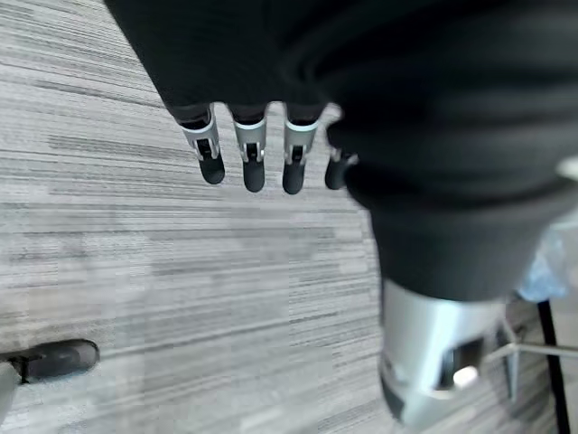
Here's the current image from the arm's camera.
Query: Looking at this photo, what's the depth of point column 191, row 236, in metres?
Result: Close to 0.58 metres.
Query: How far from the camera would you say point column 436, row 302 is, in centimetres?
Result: The camera is 6 centimetres from point column 436, row 302.
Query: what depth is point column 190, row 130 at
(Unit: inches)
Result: 6 inches or so.
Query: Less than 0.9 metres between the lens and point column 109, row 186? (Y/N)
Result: Y
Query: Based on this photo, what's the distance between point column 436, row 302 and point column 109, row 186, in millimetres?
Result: Approximately 606 millimetres.
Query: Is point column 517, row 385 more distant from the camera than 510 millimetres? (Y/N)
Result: Y
